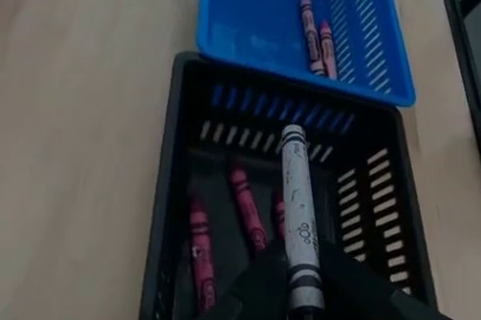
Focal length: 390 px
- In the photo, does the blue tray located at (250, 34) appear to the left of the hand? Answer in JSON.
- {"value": true}
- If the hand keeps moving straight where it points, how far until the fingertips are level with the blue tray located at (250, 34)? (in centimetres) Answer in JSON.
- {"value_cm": 17.7}
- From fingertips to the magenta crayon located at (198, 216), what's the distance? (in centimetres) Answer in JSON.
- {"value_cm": 8.4}
